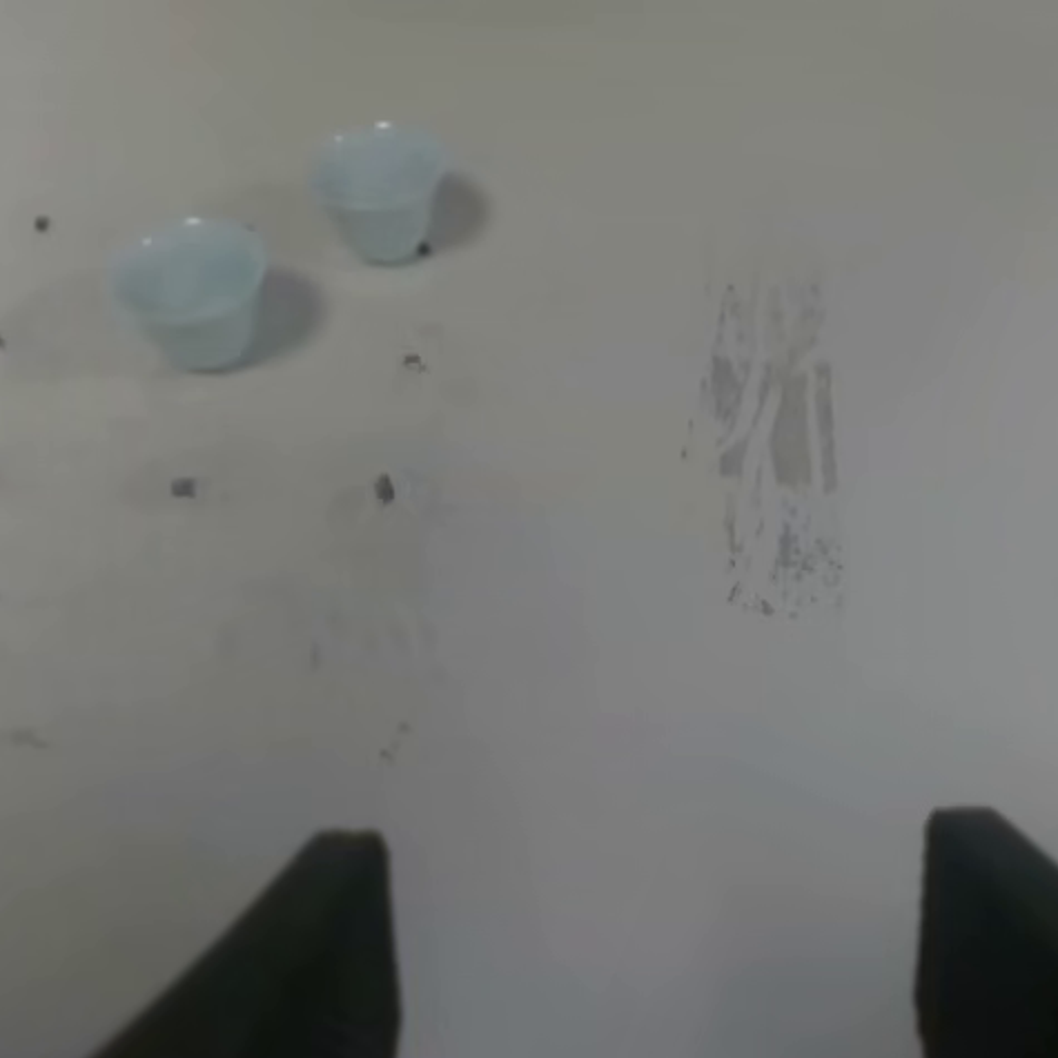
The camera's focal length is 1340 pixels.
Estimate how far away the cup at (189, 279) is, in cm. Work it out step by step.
Real span ≈ 5.6 cm
Endpoints: (189, 219), (189, 370)
Span in pixels = 370 - 219 = 151 px
Distance from the camera = focal length · real span / span in pixels = 1340 · 5.6 / 151 = 49.7 cm
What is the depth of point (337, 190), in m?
0.533
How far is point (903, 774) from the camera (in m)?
0.405
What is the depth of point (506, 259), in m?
0.555
